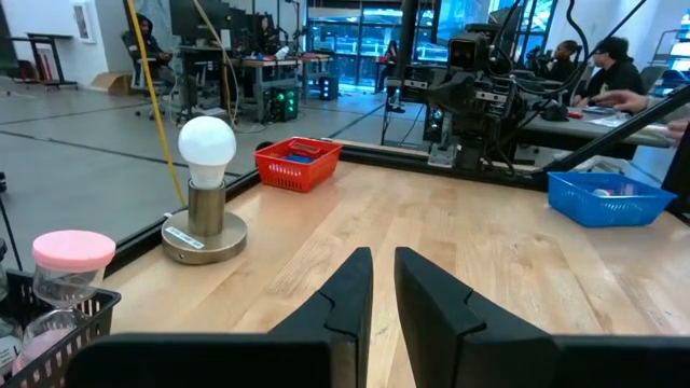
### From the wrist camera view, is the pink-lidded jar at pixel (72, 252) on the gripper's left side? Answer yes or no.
Yes.

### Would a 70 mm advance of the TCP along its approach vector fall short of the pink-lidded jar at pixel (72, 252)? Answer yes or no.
Yes.

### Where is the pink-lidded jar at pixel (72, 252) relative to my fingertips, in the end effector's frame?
Left 184 mm / down 52 mm / forward 96 mm.

